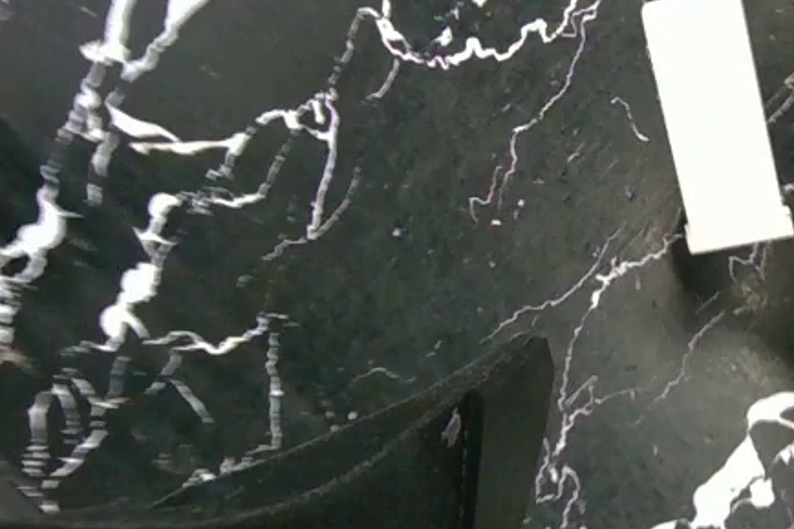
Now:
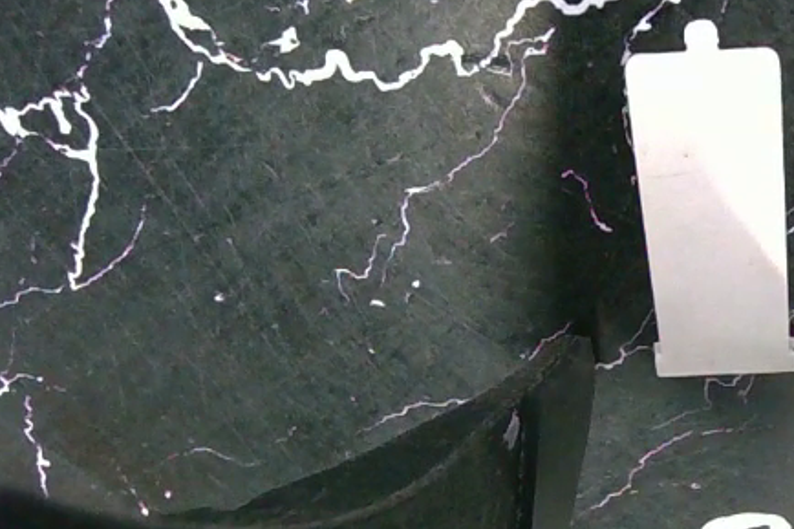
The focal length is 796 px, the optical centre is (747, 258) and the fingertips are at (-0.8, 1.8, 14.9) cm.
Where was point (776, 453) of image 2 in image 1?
out of view
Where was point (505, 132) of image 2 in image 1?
[574, 76]
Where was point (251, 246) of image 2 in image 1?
[418, 188]
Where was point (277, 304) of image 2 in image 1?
[431, 233]
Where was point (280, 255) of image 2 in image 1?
[436, 192]
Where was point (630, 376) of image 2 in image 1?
[673, 262]
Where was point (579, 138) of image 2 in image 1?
[620, 72]
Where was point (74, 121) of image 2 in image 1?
[324, 113]
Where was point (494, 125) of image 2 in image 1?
[567, 72]
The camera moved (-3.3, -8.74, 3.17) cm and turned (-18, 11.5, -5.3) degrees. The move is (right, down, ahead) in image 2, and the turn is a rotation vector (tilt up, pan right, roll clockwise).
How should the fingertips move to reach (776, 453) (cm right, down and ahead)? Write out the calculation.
In image 1: out of view, so can't triangulate
Depth ~ 16.5 cm
Right of the camera = (x - centre x) * depth / focal length = (776 - 747) * 16.5 / 796 = 0.6 cm
Down from the camera = (y - centre y) * depth / focal length = (453 - 258) * 16.5 / 796 = 4.0 cm
From the fingertips = (right, down, depth) - fingertips = (0.6, 4.0, 16.5) - (-0.8, 1.8, 14.9) = (1.4, 2.2, 1.6) cm
Would closing now pinch that exact spot? no
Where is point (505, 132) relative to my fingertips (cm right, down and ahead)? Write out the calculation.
In image 1: (574, 76)
Lens distortion: small
Corrected for the turn = (574, 76) rotated by (18, -11.5, 5.3) degrees = (391, -273)
Shift in y = -273 - 132 = -405 px
Pixels from centre = -273 - 258 = -531 px
Depth = (focal length * move down - pixels from centre * move ahead) / shift = (796 * (-8.74) - (-531) * 3.17) / (-405) = (-6957.04 - (-1683.27)) / (-405) = -5273.77 / (-405) = 13.0 cm
Right of the camera = (x - centre x) * depth / focal length = (505 - 747) * 13.0 / 796 = -4.0 cm
Down from the camera = (y - centre y) * depth / focal length = (132 - 258) * 13.0 / 796 = -2.1 cm
From the fingertips = (right, down, depth) - fingertips = (-4.0, -2.1, 13.0) - (-0.8, 1.8, 14.9) = (-3.2, -3.9, -1.9) cm
Would closing now pinch that exact spot? no
